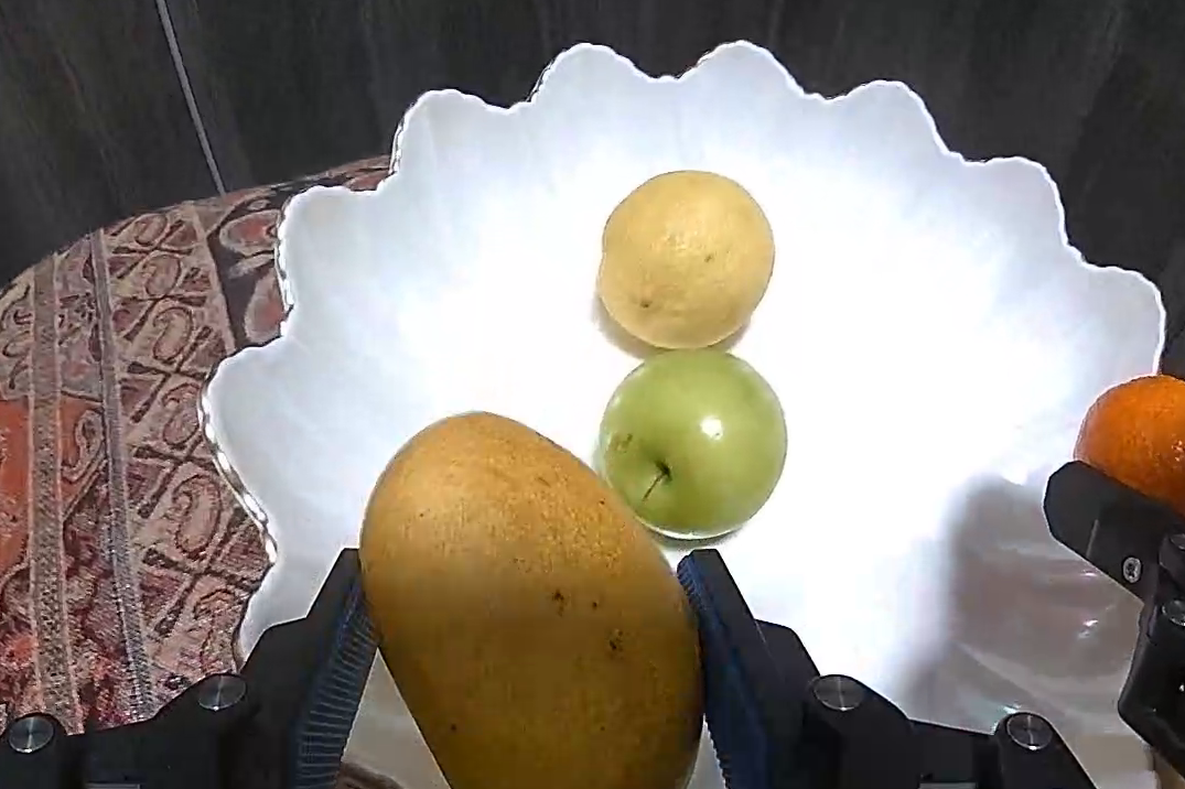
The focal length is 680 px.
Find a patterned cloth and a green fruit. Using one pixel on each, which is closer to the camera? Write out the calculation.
Patterned cloth: at (36, 539), depth ≈ 18.2 cm
Green fruit: at (691, 440), depth ≈ 15.2 cm
Comparison: 15.2 < 18.2
Closer: green fruit
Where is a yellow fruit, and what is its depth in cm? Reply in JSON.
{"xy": [532, 618], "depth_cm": 8.6}
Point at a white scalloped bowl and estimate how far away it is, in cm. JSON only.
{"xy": [930, 335], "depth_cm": 21.4}
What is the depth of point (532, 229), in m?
0.22
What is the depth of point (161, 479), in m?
0.20
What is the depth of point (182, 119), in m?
0.34
